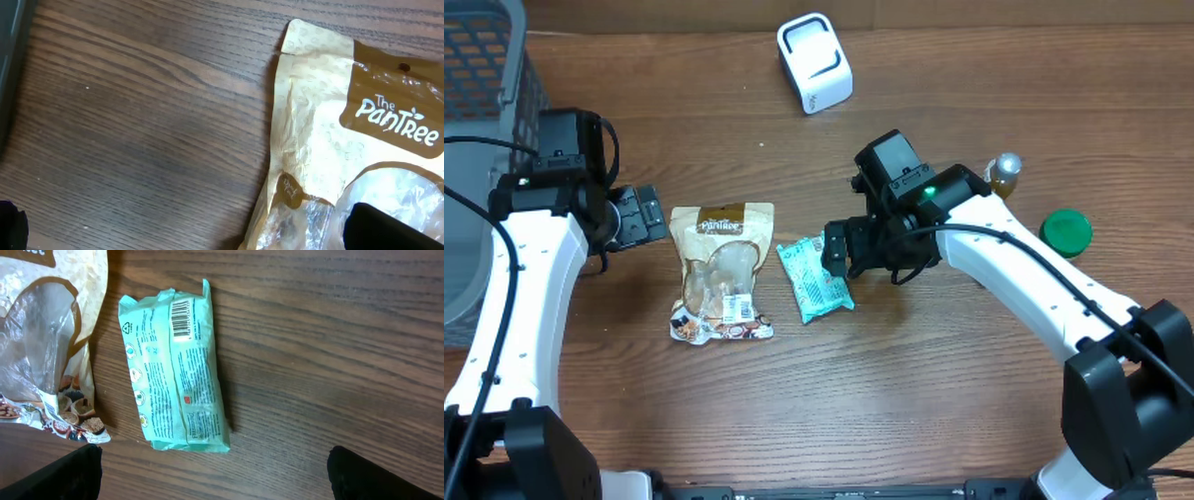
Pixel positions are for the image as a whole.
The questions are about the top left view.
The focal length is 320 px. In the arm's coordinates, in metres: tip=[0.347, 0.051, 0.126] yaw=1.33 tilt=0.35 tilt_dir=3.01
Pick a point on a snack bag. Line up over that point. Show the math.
Snack bag: at (361, 156)
Going straight down, the gripper lands at: (180, 135)
Offset right in the image: about 0.114 m
Offset up in the image: about -0.006 m
Image right, in the arm's axes = (cos(yaw), sin(yaw)) = (cos(1.33), sin(1.33)) = (0.238, 0.971)
Image up, in the arm's axes = (-sin(yaw), cos(yaw)) = (-0.971, 0.238)
Move = offset right * image right + offset up * image up = 0.114 * (0.238, 0.971) + (-0.006) * (-0.971, 0.238) = (0.033, 0.109) m
Target = tip + move = (0.347, 0.051) + (0.033, 0.109) = (0.380, 0.160) m
Length of the move = sqrt(0.033^2 + 0.109^2) = 0.114 m
Lined up before moving (within 0.02 m)? 0.114 >= 0.02, so no
